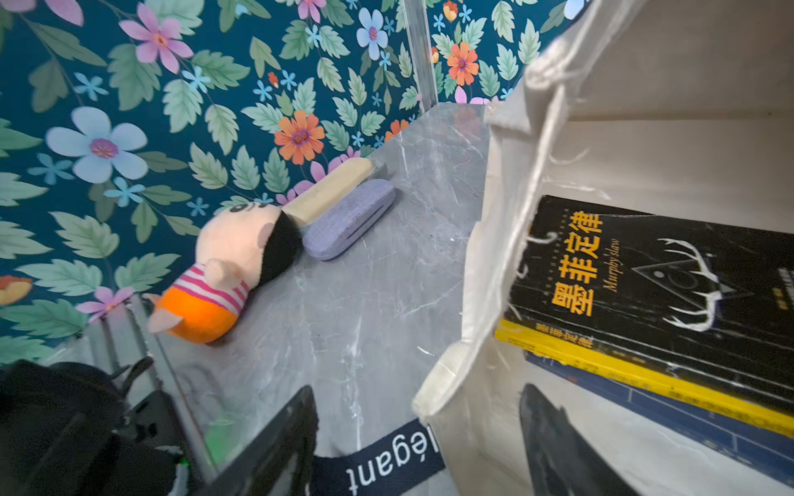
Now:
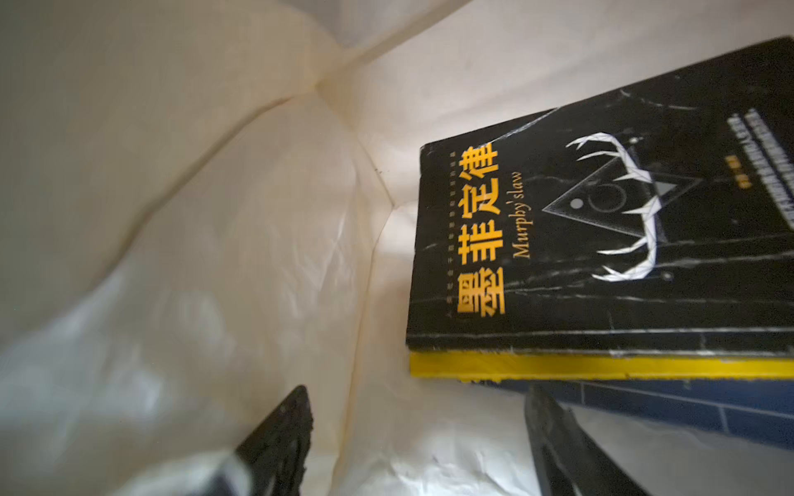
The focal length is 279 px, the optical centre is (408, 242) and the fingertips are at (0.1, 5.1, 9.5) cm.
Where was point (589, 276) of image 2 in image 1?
[660, 317]
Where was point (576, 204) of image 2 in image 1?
[658, 274]
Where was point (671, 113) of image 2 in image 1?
[740, 250]
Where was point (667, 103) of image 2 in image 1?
[738, 243]
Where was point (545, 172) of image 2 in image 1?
[638, 248]
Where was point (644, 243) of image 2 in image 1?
[705, 313]
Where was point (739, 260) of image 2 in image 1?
[771, 344]
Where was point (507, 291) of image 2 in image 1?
[595, 304]
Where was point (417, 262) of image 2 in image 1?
[523, 263]
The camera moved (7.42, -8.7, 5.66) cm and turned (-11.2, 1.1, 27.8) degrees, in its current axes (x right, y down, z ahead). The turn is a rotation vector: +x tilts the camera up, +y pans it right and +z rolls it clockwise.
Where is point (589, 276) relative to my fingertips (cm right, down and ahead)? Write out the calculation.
In image 1: (660, 317)
Lens distortion: small
Without the rotation = (660, 317) rotated by (11.2, -1.1, -27.8) degrees = (646, 140)
Shift in y = 140 - 276 = -136 px
Pixels from centre = 140 - 242 = -102 px
Depth = (focal length * move down - pixels from centre * move ahead) / shift = (279 * (-8.7) - (-102) * 5.66) / (-136) = (-2427.3 - (-577.32)) / (-136) = -1849.98 / (-136) = 13.6 cm
Right of the camera = (x - centre x) * depth / focal length = (589 - 408) * 13.6 / 279 = 8.8 cm
Down from the camera = (y - centre y) * depth / focal length = (276 - 242) * 13.6 / 279 = 1.7 cm
Offset = (right, down, depth) - fingertips = (8.8, 1.7, 13.6) - (0.1, 5.1, 9.5) = (8.7, -3.4, 4.1) cm
Between the fingers? no
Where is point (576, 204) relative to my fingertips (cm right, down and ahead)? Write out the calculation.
In image 1: (658, 274)
Lens distortion: small
Without the rotation = (658, 274) rotated by (11.2, -1.1, -27.8) degrees = (631, 99)
Shift in y = 99 - 204 = -105 px
Pixels from centre = 99 - 242 = -143 px
Depth = (focal length * move down - pixels from centre * move ahead) / shift = (279 * (-8.7) - (-143) * 5.66) / (-105) = (-2427.3 - (-809.38)) / (-105) = -1617.92 / (-105) = 15.4 cm
Right of the camera: about 9.2 cm
Down from the camera: about -1.9 cm
Offset = (right, down, depth) - fingertips = (9.2, -1.9, 15.4) - (0.1, 5.1, 9.5) = (9.1, -7.0, 5.9) cm
Between the fingers? no
